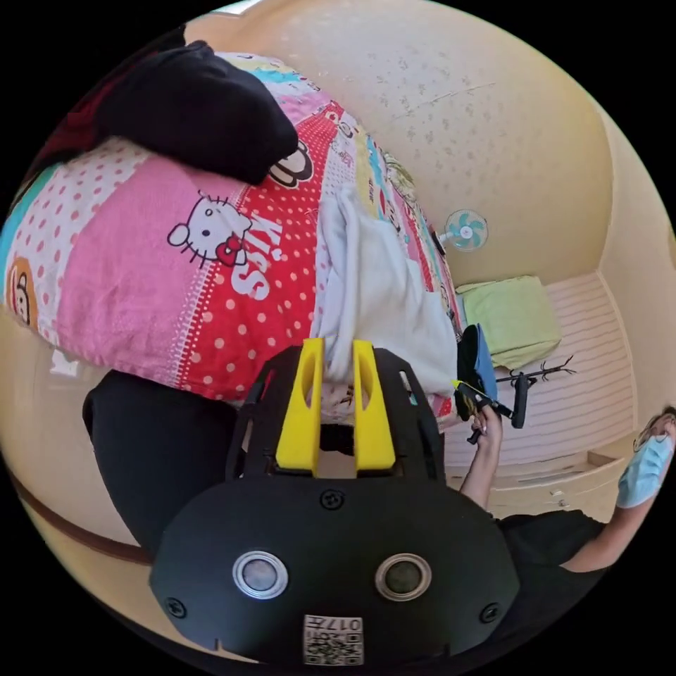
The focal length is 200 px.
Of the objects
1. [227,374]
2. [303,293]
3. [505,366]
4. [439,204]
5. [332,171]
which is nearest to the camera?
[227,374]

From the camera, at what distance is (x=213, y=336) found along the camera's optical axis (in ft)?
0.45

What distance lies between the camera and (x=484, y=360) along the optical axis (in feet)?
2.40

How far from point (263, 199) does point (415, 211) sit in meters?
1.39

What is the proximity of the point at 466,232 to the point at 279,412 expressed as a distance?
1.89m

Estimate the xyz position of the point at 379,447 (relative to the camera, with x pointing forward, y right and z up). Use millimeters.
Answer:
(66, 14, -37)

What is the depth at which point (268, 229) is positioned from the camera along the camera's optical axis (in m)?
0.19

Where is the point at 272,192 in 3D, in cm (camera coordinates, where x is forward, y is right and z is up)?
(21.4, -9.4, 20.7)

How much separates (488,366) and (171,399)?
1.01 meters

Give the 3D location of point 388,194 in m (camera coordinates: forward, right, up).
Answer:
(0.702, 0.204, 0.649)

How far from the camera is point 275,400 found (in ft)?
0.27

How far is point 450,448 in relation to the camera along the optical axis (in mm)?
2343

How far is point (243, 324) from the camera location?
153mm

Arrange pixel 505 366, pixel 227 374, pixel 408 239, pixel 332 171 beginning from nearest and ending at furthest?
pixel 227 374
pixel 332 171
pixel 408 239
pixel 505 366

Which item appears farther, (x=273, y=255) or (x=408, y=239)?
(x=408, y=239)

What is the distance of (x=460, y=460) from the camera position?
2198mm

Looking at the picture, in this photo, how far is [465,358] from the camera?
0.77m

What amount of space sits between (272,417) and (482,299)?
277.1cm

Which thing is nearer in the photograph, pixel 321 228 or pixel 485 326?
pixel 321 228

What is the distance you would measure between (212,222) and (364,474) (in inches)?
8.22

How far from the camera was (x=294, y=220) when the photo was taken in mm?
225

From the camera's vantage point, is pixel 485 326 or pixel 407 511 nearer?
pixel 407 511

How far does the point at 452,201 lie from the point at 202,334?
2.04 meters
